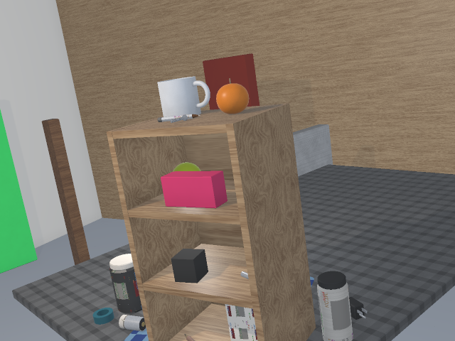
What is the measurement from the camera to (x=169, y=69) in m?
3.932

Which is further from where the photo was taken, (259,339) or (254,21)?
(254,21)

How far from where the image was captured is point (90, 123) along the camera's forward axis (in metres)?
4.608

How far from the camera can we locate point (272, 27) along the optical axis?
10.992ft

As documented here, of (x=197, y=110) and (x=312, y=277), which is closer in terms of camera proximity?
(x=197, y=110)

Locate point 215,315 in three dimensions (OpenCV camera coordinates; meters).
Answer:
(-0.030, 0.348, 1.189)

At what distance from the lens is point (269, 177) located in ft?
3.012

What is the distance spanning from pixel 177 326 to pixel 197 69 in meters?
2.881

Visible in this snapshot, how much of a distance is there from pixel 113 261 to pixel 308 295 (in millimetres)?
524

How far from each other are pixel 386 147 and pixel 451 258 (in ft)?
6.214

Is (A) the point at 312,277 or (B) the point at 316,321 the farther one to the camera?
(A) the point at 312,277

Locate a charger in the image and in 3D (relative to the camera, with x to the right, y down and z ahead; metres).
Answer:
(357,309), at (0.289, 0.310, 1.102)

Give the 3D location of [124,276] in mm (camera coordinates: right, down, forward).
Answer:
(-263, 272, 1264)

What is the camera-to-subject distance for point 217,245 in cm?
118.5

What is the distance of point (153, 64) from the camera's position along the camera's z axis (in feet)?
13.136

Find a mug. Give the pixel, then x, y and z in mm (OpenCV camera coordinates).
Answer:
[182,96], at (-92, -150, 1007)

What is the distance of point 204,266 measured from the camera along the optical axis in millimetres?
1028

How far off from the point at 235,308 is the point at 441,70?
235.6 cm

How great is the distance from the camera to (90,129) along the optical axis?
463.1cm
